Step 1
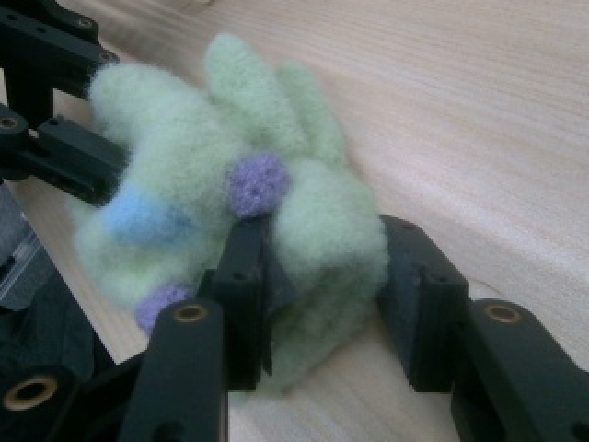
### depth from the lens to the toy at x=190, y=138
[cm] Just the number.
10.4

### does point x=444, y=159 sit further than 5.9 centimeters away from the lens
Yes

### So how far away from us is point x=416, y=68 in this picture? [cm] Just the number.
13.6

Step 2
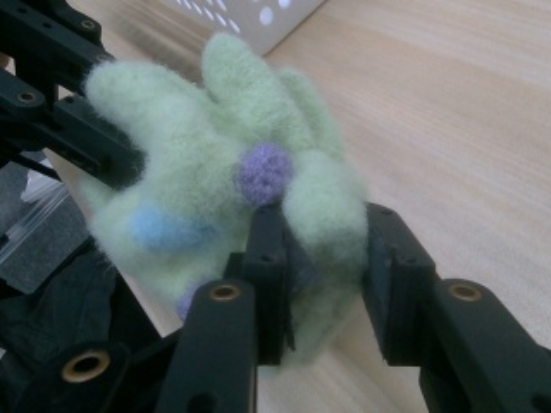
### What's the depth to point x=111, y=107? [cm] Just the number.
9.9

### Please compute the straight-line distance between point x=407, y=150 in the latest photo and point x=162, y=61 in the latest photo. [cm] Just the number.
19.6

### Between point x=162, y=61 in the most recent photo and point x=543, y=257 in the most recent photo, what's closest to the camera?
point x=543, y=257 in the most recent photo

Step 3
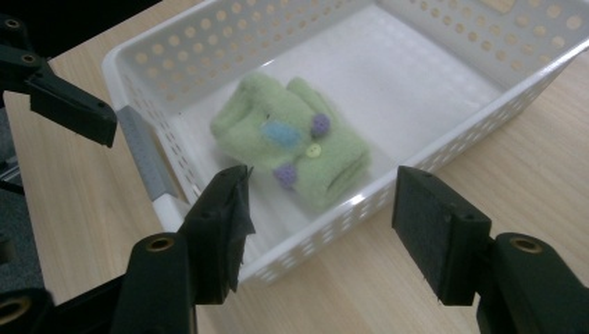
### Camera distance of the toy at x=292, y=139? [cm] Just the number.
21.1

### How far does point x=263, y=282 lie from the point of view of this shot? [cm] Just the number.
20.0

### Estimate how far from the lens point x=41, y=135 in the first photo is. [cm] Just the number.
10.5

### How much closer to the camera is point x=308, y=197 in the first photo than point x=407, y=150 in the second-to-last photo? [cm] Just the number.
7.7

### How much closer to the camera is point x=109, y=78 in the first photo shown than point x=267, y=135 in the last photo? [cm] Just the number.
10.3

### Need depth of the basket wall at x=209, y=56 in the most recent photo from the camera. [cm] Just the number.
27.8

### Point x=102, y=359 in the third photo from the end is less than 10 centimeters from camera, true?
No

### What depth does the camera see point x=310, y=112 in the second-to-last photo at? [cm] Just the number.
11.5

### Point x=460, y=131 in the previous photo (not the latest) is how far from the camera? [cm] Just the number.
15.9

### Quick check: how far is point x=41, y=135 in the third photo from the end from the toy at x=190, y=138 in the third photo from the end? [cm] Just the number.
4.1

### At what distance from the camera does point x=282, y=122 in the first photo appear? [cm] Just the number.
10.1

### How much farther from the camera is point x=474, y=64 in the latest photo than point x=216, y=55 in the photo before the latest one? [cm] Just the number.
18.0

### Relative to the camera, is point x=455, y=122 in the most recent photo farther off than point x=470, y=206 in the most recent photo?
Yes

